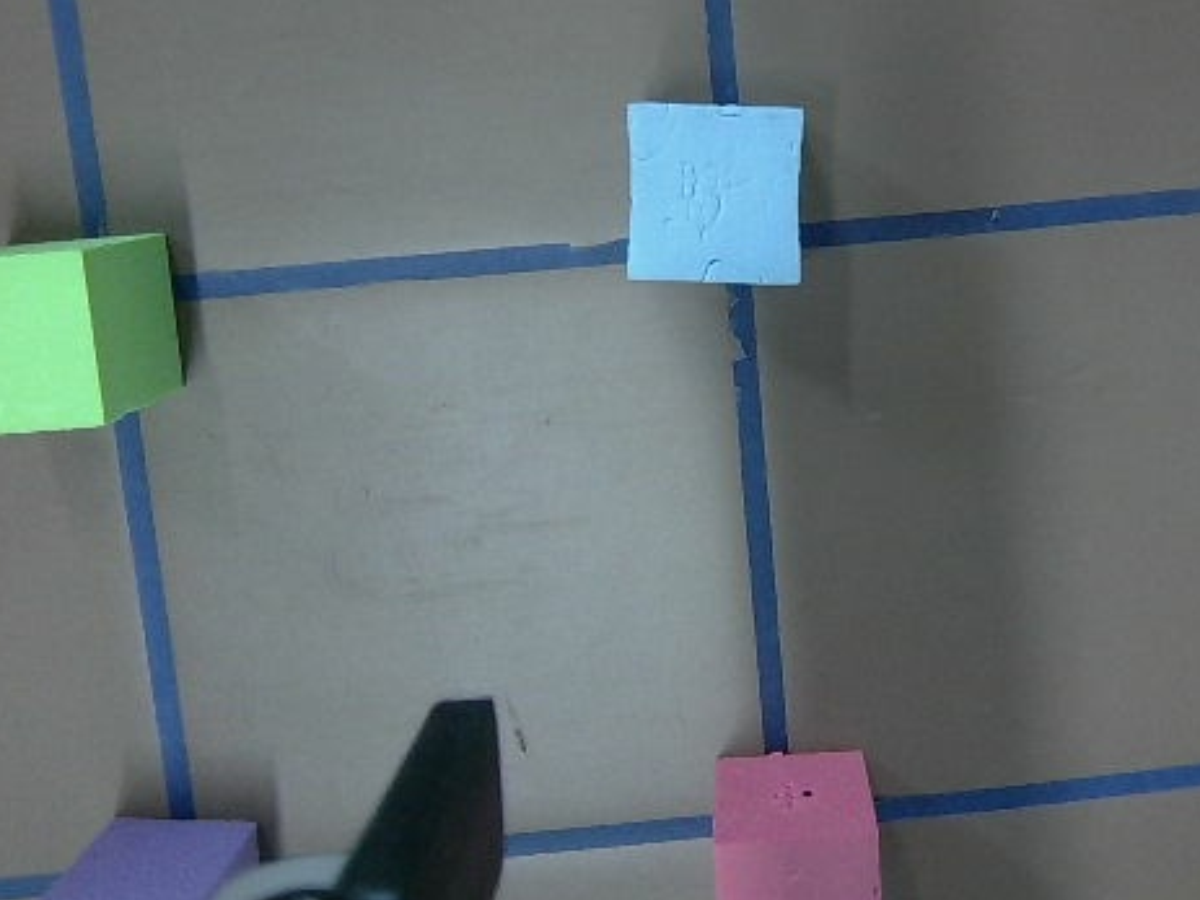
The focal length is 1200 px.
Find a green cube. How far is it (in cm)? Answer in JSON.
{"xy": [45, 335], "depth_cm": 40.3}
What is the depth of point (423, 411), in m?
0.47
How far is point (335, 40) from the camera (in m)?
0.45
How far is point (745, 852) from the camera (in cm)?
43.7
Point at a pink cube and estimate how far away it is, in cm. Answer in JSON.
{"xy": [796, 831], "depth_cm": 44.2}
